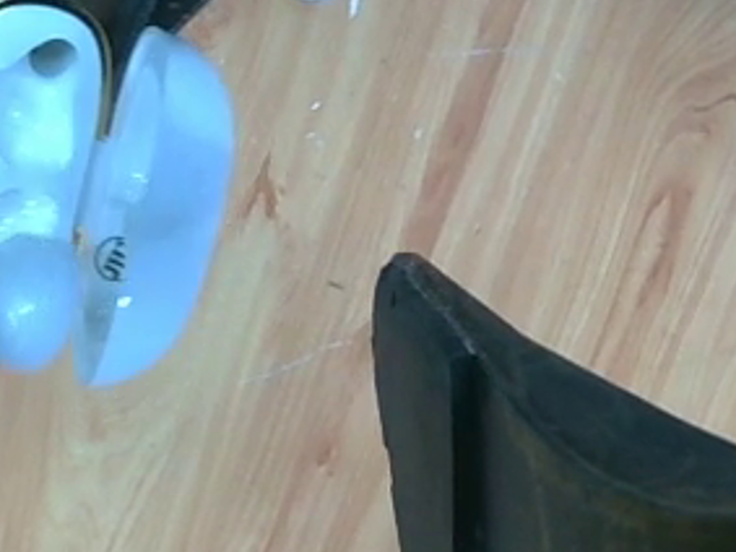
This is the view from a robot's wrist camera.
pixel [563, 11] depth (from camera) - 41.1 centimetres.
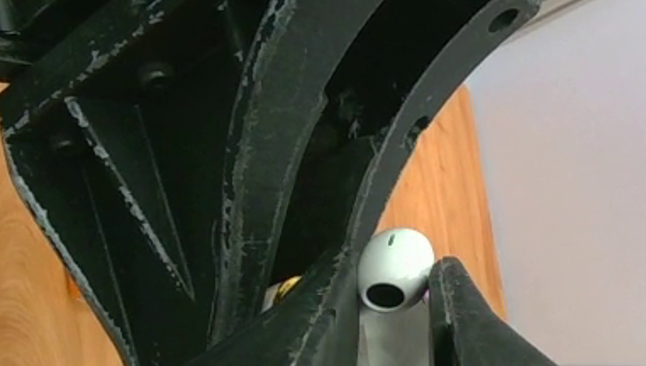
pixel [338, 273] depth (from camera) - 12.9 centimetres.
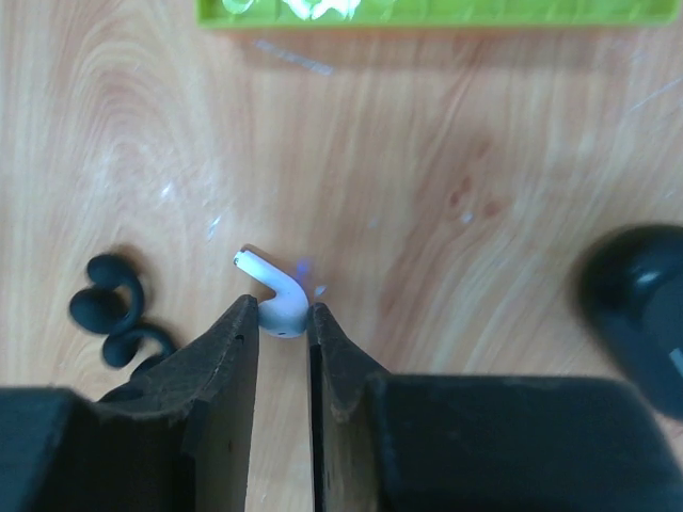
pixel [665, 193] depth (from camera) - 14.0 centimetres.
